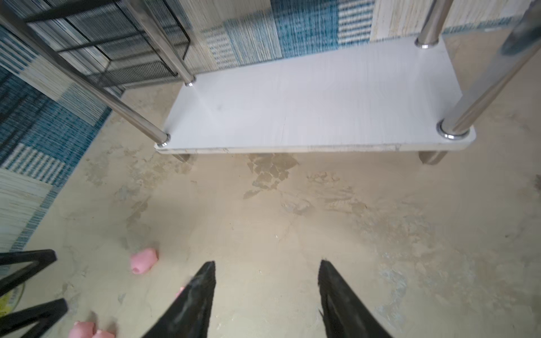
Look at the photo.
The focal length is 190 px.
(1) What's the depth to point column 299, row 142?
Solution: Estimated at 11.3 inches.
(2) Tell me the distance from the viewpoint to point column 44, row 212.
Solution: Its depth is about 21.6 inches.
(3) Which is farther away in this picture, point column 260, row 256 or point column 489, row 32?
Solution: That would be point column 489, row 32.
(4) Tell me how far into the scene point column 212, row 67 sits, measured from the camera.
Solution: It's 22.8 inches away.
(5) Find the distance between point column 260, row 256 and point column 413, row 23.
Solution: About 20.9 inches, straight-line.
